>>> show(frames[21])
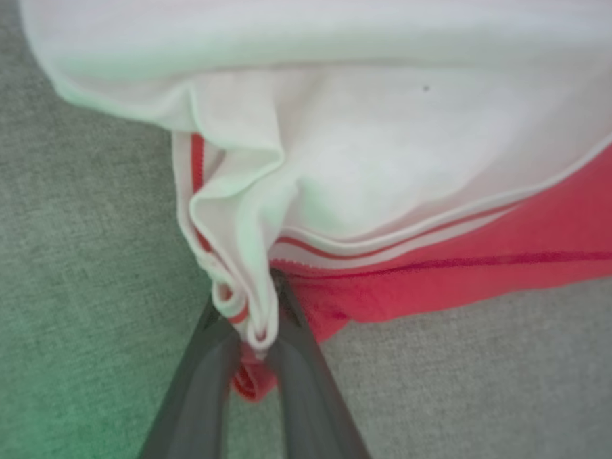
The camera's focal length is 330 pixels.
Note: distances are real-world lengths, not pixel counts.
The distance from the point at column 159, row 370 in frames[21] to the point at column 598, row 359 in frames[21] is 131 mm.
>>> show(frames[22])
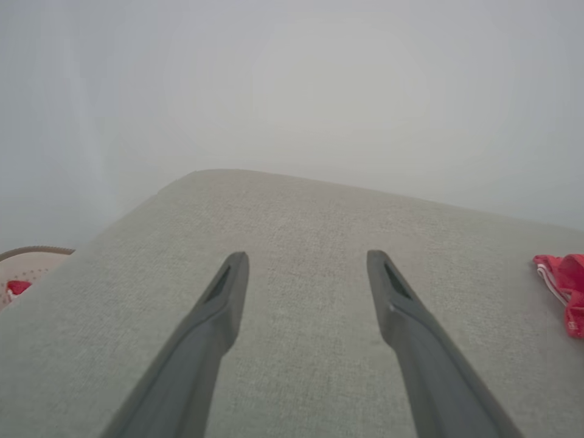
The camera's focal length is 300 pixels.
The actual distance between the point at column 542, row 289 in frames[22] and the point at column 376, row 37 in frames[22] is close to 438 mm.
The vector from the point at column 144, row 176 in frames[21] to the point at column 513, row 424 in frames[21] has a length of 129 mm.
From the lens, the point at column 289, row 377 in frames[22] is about 205 mm away.
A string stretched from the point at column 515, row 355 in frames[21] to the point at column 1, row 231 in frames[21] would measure 145 mm.
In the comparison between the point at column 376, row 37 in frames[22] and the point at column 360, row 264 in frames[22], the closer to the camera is the point at column 360, row 264 in frames[22].
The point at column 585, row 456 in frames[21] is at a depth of 116 mm.
